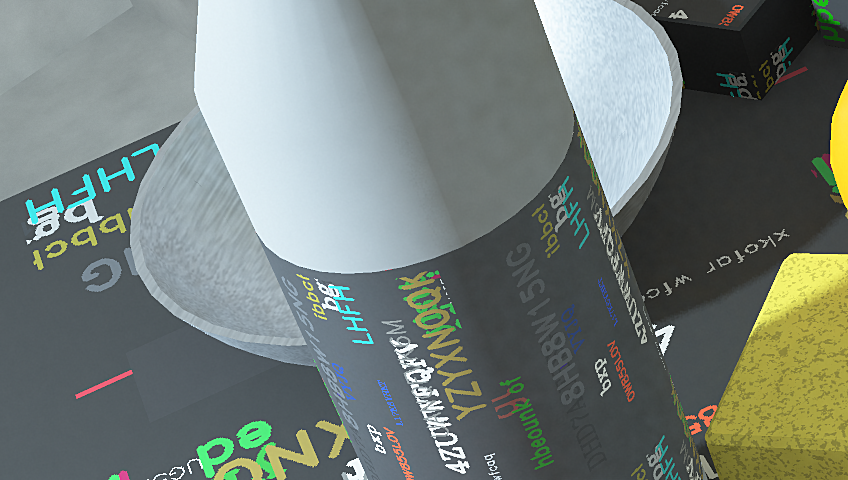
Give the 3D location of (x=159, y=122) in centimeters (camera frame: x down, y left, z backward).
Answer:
(-8.5, 19.1, -216.0)

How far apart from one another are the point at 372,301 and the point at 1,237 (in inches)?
13.99

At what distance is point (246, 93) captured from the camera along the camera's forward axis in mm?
626

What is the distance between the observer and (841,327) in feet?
2.532

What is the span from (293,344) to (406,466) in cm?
13.5

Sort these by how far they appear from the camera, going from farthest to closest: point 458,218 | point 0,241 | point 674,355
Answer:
point 0,241 → point 674,355 → point 458,218

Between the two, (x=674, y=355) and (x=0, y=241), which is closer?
(x=674, y=355)

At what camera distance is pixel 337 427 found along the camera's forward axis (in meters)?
0.848

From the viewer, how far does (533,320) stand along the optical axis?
0.655 m

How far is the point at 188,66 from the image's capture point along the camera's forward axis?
220.7 centimetres

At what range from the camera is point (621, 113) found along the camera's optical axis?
887 mm

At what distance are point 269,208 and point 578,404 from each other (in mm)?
85

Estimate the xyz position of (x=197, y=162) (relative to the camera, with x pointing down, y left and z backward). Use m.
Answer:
(-0.024, 0.069, -0.912)

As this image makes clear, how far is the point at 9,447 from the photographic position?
890 millimetres

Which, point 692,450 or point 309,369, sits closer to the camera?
point 692,450

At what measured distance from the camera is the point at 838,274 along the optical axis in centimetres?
78.8

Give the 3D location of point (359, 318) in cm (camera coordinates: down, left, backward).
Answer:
(1.7, 1.4, -65.3)

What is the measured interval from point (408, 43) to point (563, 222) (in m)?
0.062

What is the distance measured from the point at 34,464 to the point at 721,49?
238 mm

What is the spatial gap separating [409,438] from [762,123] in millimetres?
257

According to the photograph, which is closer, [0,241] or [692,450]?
[692,450]

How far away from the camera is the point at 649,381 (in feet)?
2.268

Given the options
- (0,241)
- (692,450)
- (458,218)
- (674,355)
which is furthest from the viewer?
(0,241)
